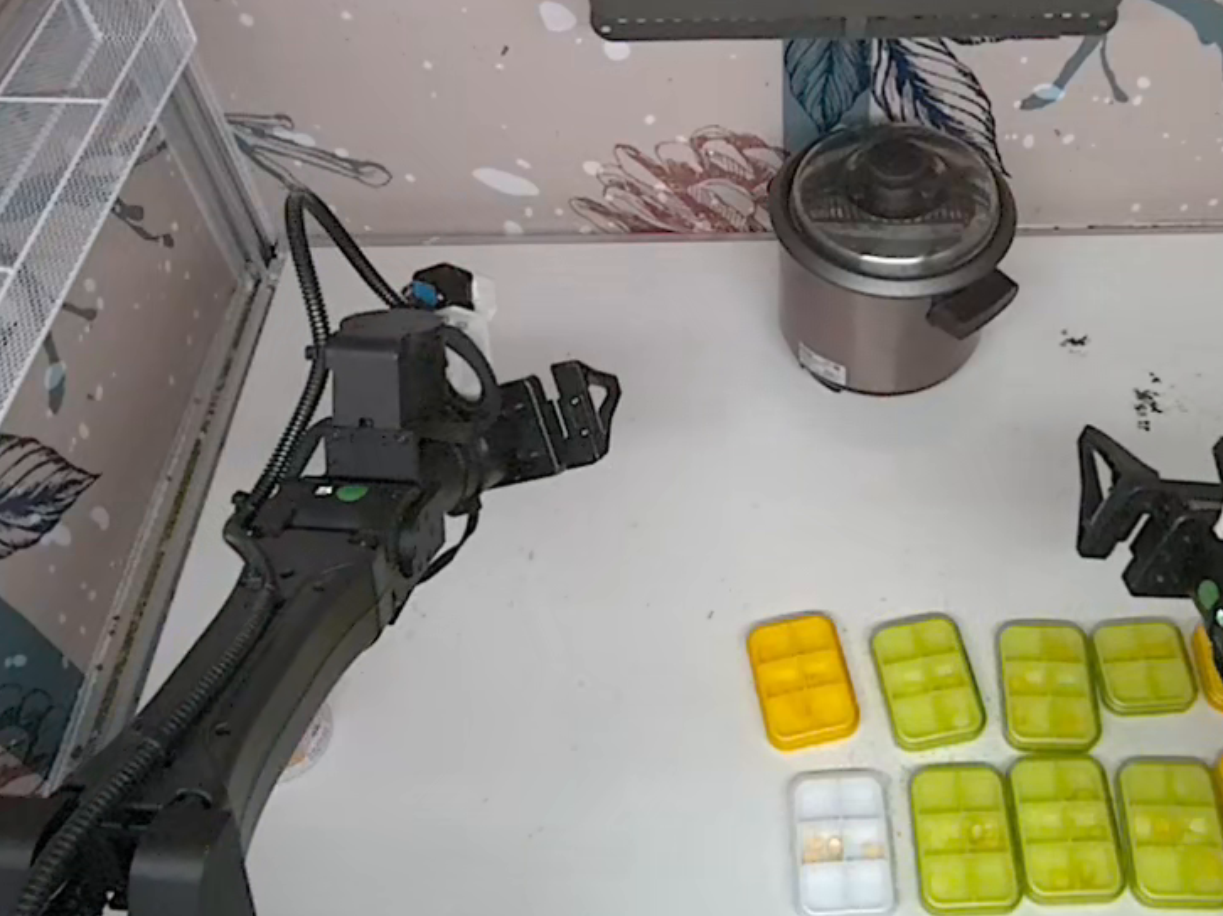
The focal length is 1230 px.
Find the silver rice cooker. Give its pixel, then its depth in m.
(893, 238), 0.977 m
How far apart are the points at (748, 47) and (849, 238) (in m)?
0.252
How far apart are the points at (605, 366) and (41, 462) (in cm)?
45.6
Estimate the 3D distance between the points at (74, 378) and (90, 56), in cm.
25.5
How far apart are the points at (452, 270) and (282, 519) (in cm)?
22.2
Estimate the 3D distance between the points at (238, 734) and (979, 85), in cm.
88.6
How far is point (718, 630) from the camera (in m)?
0.966
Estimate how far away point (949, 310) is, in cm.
99.5
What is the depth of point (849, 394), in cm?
109.6
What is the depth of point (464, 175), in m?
1.231
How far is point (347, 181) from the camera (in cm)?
123.0
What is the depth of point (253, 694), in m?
0.502
